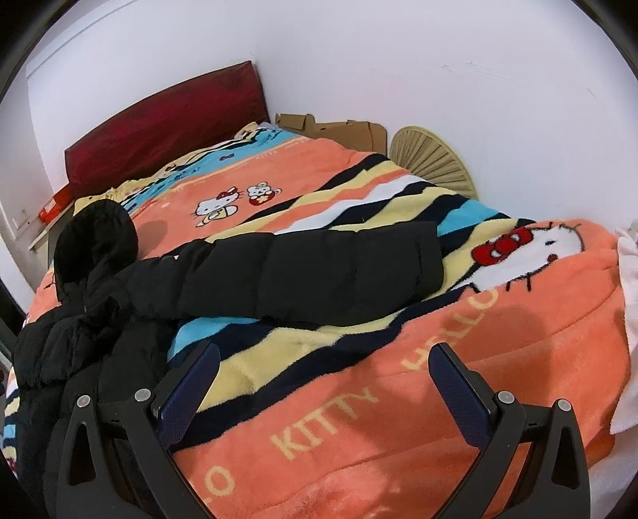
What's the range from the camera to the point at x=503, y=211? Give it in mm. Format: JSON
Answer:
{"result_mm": 378}
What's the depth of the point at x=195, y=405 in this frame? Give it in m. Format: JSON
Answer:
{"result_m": 0.076}
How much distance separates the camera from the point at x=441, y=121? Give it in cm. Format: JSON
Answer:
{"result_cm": 41.5}
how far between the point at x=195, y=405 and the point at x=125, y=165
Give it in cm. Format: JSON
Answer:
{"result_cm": 173.9}
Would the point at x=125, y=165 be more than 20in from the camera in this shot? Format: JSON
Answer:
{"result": true}
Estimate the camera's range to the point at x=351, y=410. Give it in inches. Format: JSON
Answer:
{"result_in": 6.9}
